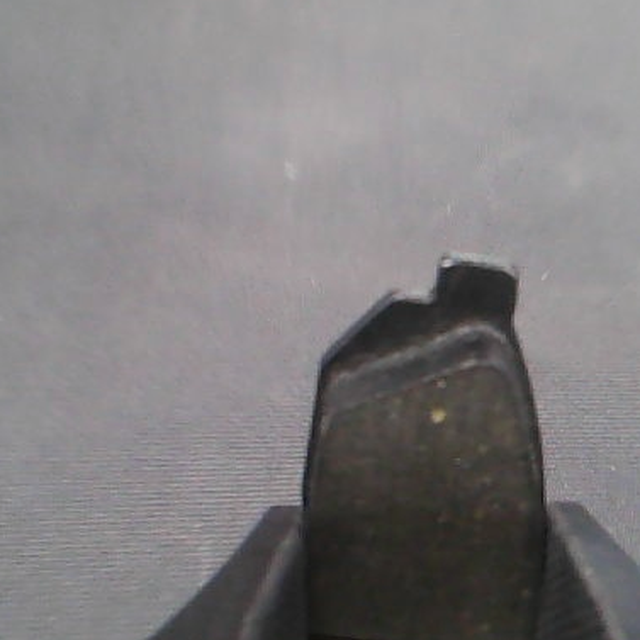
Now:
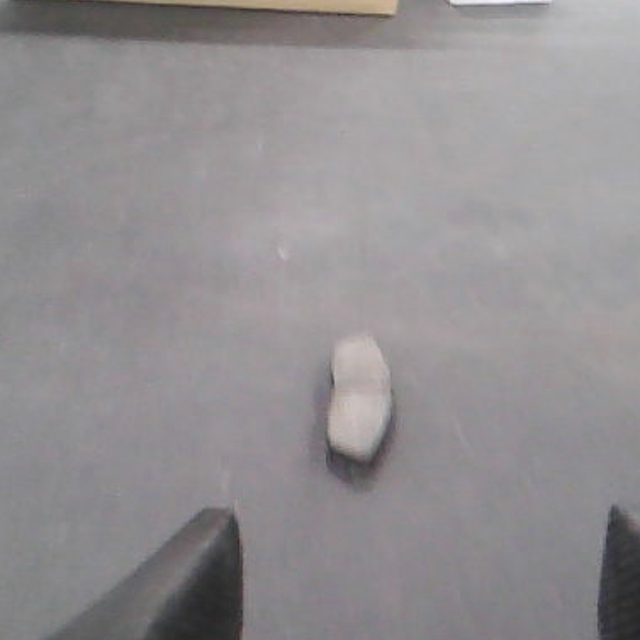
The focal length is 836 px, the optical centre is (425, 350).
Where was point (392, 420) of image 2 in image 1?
hidden
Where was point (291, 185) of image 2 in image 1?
[303, 54]
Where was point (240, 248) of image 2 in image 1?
[234, 158]
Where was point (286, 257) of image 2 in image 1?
[294, 176]
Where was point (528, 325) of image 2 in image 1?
[608, 305]
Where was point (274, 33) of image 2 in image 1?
out of view
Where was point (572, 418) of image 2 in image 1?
out of view
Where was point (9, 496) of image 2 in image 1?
out of view
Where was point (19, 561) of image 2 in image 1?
out of view
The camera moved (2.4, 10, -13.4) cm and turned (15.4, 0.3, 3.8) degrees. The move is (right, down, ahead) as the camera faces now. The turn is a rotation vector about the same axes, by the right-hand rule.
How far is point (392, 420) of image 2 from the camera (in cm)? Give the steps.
Match in image 1: hidden, so can't triangulate
Depth ≈ 46.7 cm
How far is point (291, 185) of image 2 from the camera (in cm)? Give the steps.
Match in image 1: (303, 54)
Lens distortion: small
Without the rotation = (303, 54) rotated by (-15.4, -0.3, -3.8) degrees = (294, 298)
Shift in y = 298 - 185 = 113 px
Pixels from centre = 298 - 350 = -52 px
Depth = (focal length * move down - pixels from centre * move ahead) / shift = (836 * 10 - (-52) * (-13.4)) / 113 = (8360 - 696.8) / 113 = 7663.2 / 113 = 67.8 cm
